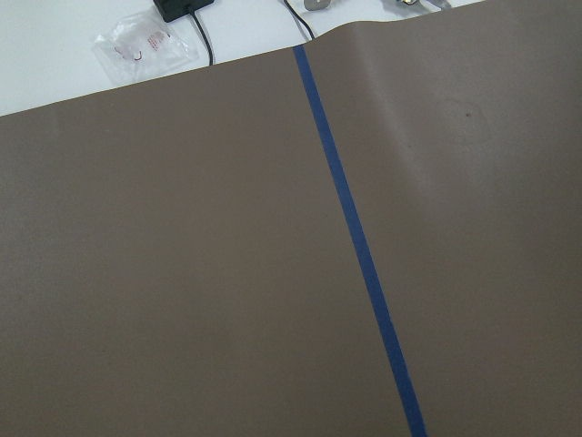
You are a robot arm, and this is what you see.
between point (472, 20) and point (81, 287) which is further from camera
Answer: point (472, 20)
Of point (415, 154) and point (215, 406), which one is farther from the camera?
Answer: point (415, 154)
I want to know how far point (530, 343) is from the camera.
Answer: 0.289 metres
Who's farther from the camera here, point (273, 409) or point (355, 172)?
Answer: point (355, 172)
